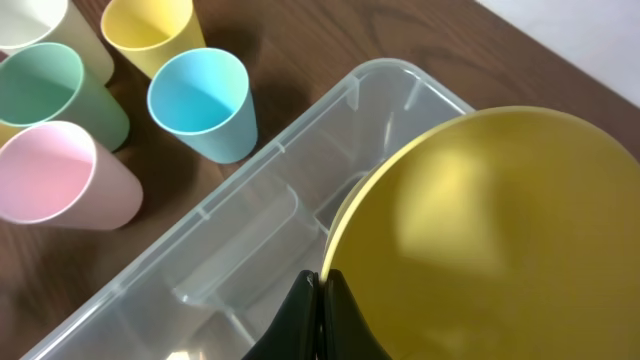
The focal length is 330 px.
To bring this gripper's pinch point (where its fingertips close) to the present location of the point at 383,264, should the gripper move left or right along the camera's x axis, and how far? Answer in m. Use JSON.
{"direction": "right", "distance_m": 0.027}

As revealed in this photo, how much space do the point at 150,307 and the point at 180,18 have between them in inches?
9.72

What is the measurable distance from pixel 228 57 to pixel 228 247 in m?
0.147

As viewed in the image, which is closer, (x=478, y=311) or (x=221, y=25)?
(x=478, y=311)

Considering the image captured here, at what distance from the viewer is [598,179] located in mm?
116

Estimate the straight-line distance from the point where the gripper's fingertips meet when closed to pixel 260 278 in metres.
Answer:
0.190

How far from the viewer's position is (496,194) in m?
0.129

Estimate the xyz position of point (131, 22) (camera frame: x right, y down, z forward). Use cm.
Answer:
(-16.4, -13.8, 28.4)

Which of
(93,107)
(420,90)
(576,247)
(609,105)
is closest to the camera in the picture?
(576,247)

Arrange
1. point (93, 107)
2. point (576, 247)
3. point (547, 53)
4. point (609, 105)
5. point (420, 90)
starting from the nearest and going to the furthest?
point (576, 247), point (420, 90), point (93, 107), point (609, 105), point (547, 53)

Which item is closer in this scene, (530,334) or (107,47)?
(530,334)

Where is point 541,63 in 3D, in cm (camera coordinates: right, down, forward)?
(23.9, -12.2, 34.1)

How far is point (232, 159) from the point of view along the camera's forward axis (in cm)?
29.9

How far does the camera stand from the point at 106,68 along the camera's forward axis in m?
0.338

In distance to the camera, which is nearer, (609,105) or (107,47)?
(609,105)

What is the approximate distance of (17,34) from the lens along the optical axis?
0.962 ft

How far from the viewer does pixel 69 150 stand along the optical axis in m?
0.254

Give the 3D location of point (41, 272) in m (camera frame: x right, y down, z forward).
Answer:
(-0.243, 0.083, 0.283)

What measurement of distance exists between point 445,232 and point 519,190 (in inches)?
1.30

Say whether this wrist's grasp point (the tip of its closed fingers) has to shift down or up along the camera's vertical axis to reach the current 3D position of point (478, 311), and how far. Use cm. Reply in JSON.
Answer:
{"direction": "down", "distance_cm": 2.1}

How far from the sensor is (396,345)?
5.02 inches

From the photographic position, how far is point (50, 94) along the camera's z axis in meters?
0.282

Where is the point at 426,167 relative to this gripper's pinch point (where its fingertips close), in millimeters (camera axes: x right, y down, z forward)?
(42, -39, 28)

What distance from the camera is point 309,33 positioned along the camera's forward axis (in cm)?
36.5

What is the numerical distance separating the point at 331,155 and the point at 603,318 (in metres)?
0.151

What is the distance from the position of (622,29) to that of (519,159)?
281 mm
